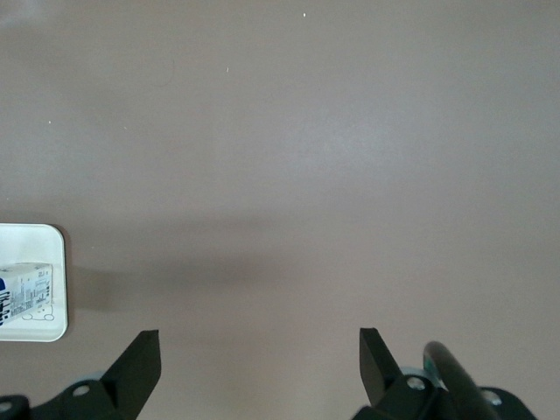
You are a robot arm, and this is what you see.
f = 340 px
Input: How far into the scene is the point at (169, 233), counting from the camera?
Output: 60.7 cm
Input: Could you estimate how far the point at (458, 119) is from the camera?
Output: 57.2 cm
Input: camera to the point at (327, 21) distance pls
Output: 56.0 cm
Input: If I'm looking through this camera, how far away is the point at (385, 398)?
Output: 9.8 cm
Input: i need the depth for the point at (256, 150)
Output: 58.7 cm
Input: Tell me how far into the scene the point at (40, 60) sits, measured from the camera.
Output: 58.0 cm
